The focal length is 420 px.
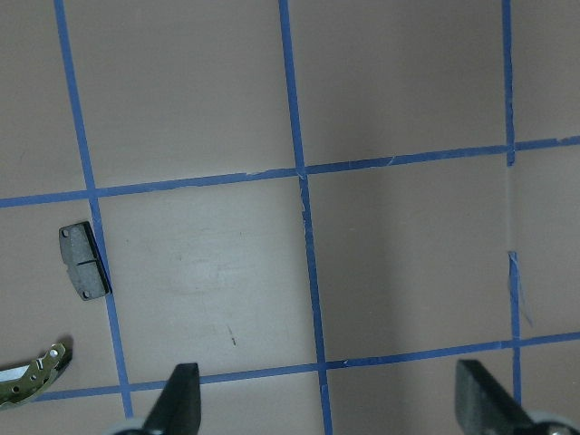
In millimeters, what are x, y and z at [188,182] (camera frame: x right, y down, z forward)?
(-119, -42, 478)

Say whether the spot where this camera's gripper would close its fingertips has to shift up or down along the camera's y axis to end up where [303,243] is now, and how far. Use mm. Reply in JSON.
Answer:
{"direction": "up", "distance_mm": 29}

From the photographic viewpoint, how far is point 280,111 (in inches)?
18.53

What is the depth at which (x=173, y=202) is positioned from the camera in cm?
48.1

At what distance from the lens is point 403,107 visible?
1.557 ft

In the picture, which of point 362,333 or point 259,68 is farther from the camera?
point 362,333

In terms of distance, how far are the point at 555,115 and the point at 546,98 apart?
23 millimetres

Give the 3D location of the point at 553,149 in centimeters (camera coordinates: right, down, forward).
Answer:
(30.2, -8.1, 48.6)

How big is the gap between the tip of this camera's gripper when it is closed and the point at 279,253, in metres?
0.334

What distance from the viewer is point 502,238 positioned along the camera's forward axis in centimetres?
49.8

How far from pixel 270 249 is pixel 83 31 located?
0.314 meters

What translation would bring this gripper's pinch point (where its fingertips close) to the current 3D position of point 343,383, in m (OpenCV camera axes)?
(0.051, 0.145, 0.357)

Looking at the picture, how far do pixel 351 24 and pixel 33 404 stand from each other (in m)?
0.582

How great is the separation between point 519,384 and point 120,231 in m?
0.521

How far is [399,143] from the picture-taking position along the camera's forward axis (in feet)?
1.574

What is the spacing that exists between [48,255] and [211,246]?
188 mm

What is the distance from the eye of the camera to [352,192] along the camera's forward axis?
0.486 m

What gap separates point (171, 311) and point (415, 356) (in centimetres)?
30.0

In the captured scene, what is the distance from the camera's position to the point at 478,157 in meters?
0.484

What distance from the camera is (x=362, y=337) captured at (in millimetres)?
510

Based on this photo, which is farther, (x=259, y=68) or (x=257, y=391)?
(x=257, y=391)

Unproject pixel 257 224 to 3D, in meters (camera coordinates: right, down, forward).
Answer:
(-0.040, 0.006, 0.487)

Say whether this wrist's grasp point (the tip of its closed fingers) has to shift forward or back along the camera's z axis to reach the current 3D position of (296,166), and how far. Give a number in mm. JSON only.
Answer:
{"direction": "forward", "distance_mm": 319}

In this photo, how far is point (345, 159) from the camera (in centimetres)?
48.0

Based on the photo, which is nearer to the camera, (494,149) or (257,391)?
(494,149)
